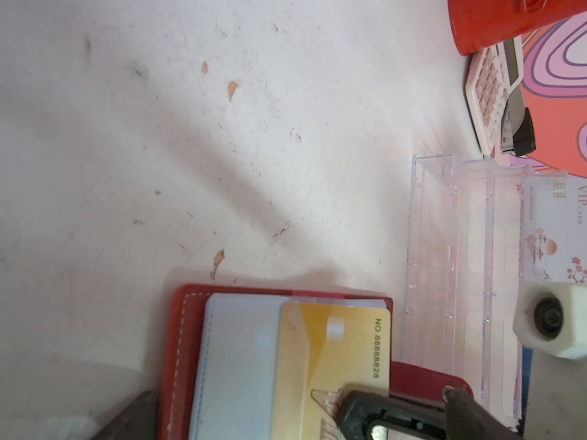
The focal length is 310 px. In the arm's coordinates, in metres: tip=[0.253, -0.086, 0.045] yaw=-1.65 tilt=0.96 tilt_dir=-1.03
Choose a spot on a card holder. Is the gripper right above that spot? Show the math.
Card holder: at (176, 369)
Spot straight below the gripper: (243, 386)
Gap right in the image ≈ -0.023 m
Gap up in the image ≈ 0.011 m
Image right, in the arm's axes = (cos(yaw), sin(yaw)) = (cos(-1.65), sin(-1.65)) = (-0.079, -0.997)
Image up, in the arm's axes = (-sin(yaw), cos(yaw)) = (0.997, -0.079)
Move = gap right * image right + gap up * image up = -0.023 * (-0.079, -0.997) + 0.011 * (0.997, -0.079) = (0.013, 0.022) m
New position = tip + move = (0.253, -0.086) + (0.013, 0.022) = (0.266, -0.064) m
Distance to move = sqrt(0.013^2 + 0.022^2) = 0.026 m
Lined up (within 0.02 m)? 0.026 >= 0.02, so no
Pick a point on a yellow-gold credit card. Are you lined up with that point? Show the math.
Yellow-gold credit card: at (330, 346)
Spot straight below the gripper: (243, 386)
Gap right in the image ≈ 0.046 m
Gap up in the image ≈ 0.004 m
Image right, in the arm's axes = (cos(yaw), sin(yaw)) = (cos(-1.65), sin(-1.65)) = (-0.079, -0.997)
Image up, in the arm's axes = (-sin(yaw), cos(yaw)) = (0.997, -0.079)
Move = gap right * image right + gap up * image up = 0.046 * (-0.079, -0.997) + 0.004 * (0.997, -0.079) = (0.000, -0.046) m
New position = tip + move = (0.253, -0.086) + (0.000, -0.046) = (0.253, -0.132) m
Distance to move = sqrt(0.000^2 + (-0.046)^2) = 0.046 m
Lined up (within 0.02 m)? 0.046 >= 0.02, so no
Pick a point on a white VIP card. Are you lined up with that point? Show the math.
White VIP card: at (558, 231)
Spot straight below the gripper: (243, 386)
Gap right in the image ≈ 0.271 m
Gap up in the image ≈ 0.058 m
Image right, in the arm's axes = (cos(yaw), sin(yaw)) = (cos(-1.65), sin(-1.65)) = (-0.079, -0.997)
Image up, in the arm's axes = (-sin(yaw), cos(yaw)) = (0.997, -0.079)
Move = gap right * image right + gap up * image up = 0.271 * (-0.079, -0.997) + 0.058 * (0.997, -0.079) = (0.036, -0.275) m
New position = tip + move = (0.253, -0.086) + (0.036, -0.275) = (0.289, -0.361) m
Distance to move = sqrt(0.036^2 + (-0.275)^2) = 0.277 m
Lined up (within 0.02 m)? 0.277 >= 0.02, so no
